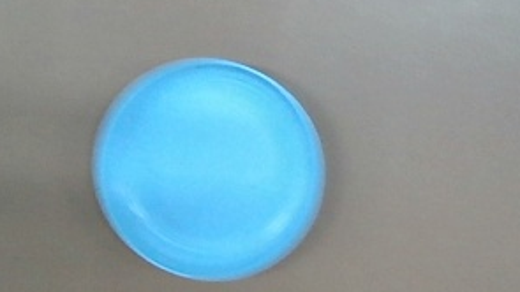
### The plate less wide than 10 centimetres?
No

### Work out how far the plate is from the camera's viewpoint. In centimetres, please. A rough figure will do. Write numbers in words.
Sixty-two centimetres

